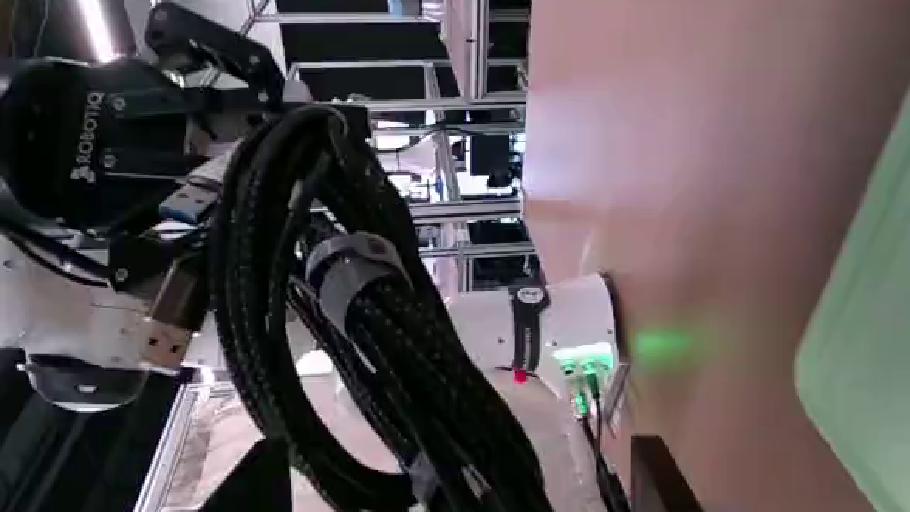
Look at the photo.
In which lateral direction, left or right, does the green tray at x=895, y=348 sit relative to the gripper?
Right
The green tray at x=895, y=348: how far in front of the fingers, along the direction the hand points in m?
0.205 meters
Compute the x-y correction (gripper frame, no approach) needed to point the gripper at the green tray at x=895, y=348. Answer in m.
0.251 meters right; 0.041 meters down
